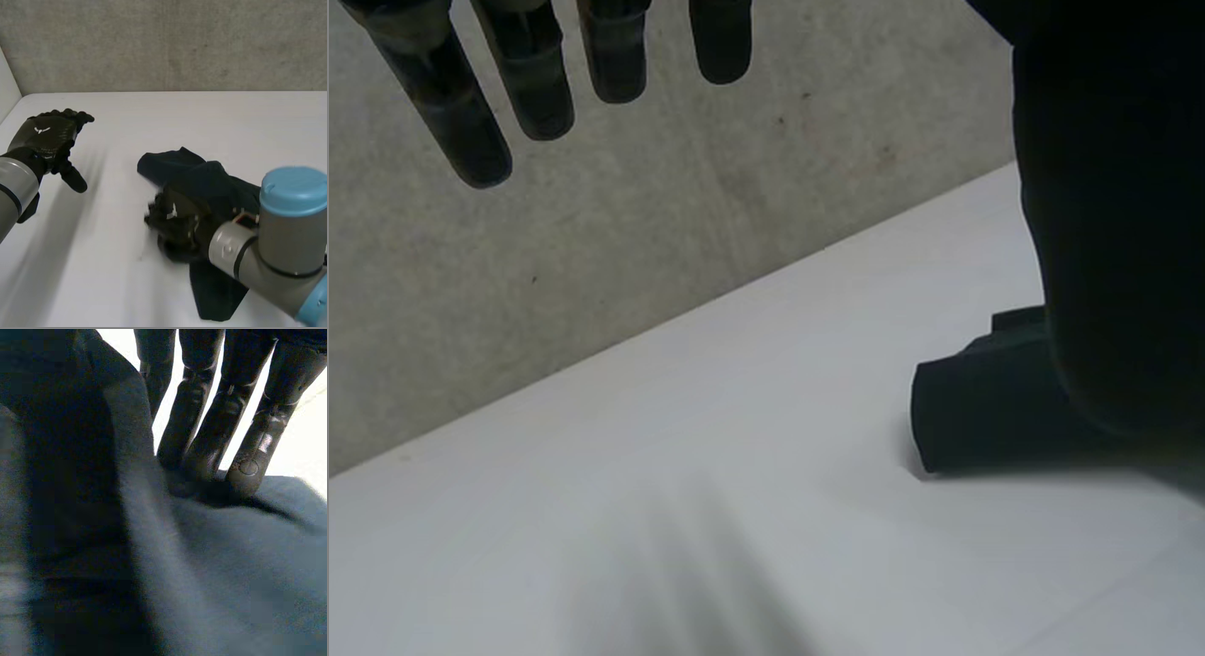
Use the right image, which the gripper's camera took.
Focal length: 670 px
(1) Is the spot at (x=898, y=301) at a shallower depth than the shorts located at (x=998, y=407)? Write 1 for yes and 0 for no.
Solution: 0
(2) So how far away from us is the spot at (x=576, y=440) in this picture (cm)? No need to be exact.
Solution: About 53 cm.
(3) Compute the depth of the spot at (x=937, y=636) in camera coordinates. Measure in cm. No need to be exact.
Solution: About 25 cm.
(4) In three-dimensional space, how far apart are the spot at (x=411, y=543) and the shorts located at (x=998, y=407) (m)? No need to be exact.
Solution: About 0.41 m.
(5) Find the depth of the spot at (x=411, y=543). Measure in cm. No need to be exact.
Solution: About 46 cm.
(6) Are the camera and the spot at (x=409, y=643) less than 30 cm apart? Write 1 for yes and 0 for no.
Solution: 0
